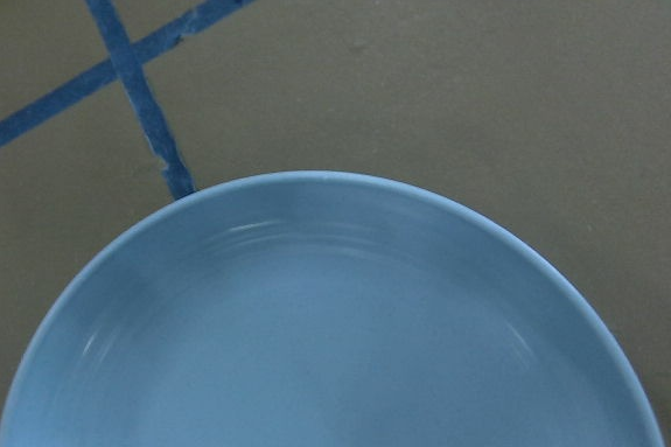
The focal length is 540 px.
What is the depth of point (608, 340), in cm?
14.6
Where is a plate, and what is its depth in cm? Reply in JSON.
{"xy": [158, 383], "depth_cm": 18.9}
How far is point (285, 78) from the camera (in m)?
0.195
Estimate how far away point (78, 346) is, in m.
0.181
